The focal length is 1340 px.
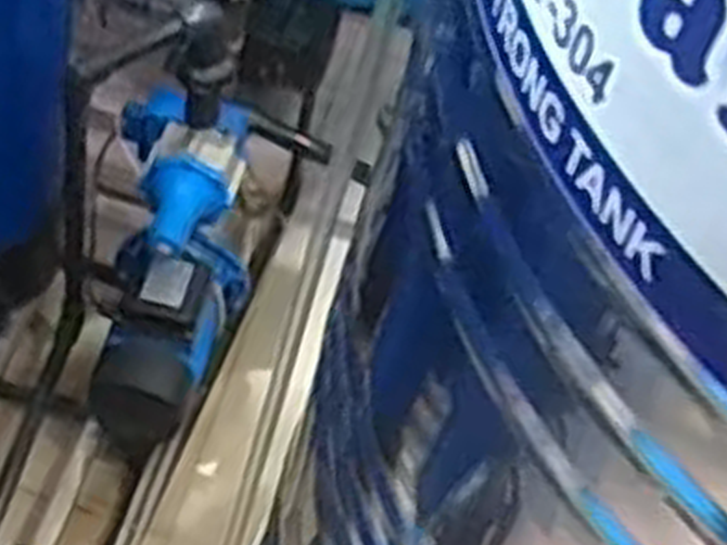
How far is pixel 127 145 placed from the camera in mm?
1709

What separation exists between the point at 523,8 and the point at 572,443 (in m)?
0.26

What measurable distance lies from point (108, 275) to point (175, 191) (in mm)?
134

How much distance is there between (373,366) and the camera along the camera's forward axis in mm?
806

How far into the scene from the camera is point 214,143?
1647 mm

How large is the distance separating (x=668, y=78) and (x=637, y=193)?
45 millimetres

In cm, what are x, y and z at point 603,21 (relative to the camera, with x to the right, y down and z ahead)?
(7.8, -8.3, 46.8)

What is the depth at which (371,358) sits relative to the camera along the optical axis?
807mm

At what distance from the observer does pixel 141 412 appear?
5.553 feet

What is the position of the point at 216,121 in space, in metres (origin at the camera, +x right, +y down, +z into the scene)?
(-0.182, -0.184, 1.641)

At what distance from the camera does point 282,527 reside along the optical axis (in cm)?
105.8

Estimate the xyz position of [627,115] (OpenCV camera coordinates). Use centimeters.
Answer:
(8.6, -5.1, 46.6)

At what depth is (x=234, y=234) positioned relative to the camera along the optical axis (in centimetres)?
187.9

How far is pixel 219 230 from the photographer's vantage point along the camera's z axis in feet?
6.06

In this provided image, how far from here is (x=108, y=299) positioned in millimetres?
1644
